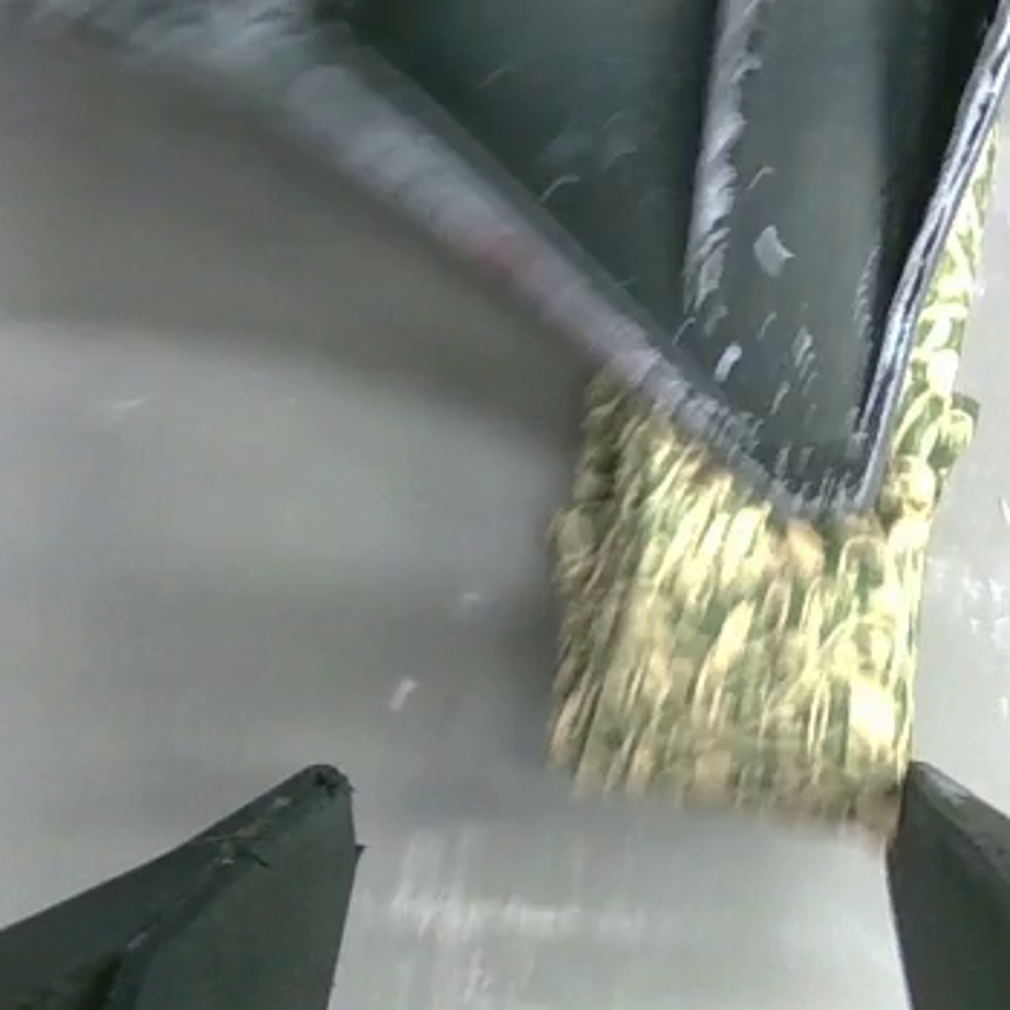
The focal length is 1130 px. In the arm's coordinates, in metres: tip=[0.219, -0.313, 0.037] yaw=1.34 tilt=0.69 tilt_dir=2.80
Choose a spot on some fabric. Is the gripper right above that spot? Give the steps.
Fabric: at (737, 639)
Where the gripper would land: (613, 790)
Error right in the picture ≈ 0.016 m
Error up in the picture ≈ 0.021 m
Picture right, in the arm's axes = (cos(yaw), sin(yaw)) = (cos(1.34), sin(1.34)) = (0.229, 0.973)
Picture up, in the arm's axes = (-sin(yaw), cos(yaw)) = (-0.973, 0.229)
Move = error right * picture right + error up * picture up = 0.016 * (0.229, 0.973) + 0.021 * (-0.973, 0.229) = (-0.017, 0.020) m
Goal = tip + move = (0.219, -0.313) + (-0.017, 0.020) = (0.202, -0.293) m
Distance to move = sqrt((-0.017)^2 + 0.020^2) = 0.026 m
Lined up (within 0.02 m)? 0.026 >= 0.02, so no
